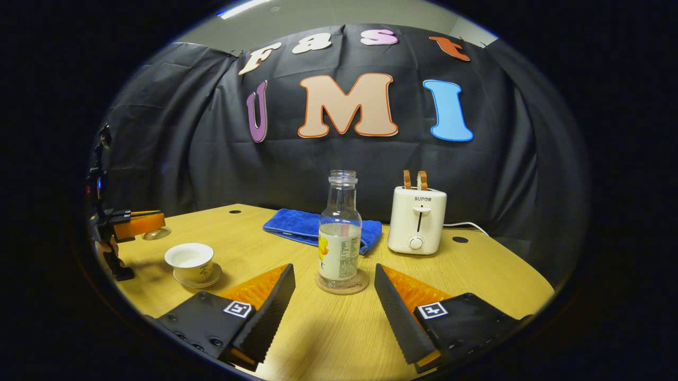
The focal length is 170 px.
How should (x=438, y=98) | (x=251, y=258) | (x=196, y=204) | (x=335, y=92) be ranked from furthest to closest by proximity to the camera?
(x=196, y=204), (x=335, y=92), (x=438, y=98), (x=251, y=258)

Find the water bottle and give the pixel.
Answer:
(340,230)

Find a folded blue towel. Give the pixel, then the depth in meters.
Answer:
(302,223), 0.491 meters

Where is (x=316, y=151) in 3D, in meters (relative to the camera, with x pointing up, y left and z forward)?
(0.192, 0.089, 0.626)

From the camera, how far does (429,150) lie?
511mm

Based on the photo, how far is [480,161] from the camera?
1.478 ft

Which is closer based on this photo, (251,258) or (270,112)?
(251,258)

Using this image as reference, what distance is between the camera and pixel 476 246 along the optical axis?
348 mm

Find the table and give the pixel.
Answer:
[339,338]

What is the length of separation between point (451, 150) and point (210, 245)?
0.816 metres

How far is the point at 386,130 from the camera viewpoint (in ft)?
1.777

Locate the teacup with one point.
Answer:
[189, 258]

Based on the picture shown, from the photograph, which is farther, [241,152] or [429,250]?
[241,152]

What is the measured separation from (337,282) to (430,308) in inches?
7.65

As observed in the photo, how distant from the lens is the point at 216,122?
0.729 m

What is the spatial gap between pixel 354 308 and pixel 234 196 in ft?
2.841

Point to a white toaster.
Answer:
[417,219]

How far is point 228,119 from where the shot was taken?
0.724 metres

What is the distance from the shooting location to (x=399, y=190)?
360 millimetres

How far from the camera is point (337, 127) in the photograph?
23.05 inches

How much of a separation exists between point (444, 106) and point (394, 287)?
26.65 inches

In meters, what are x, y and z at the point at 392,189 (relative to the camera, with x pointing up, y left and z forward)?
(0.021, -0.185, 0.573)

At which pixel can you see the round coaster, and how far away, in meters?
(342, 284), 0.233 meters
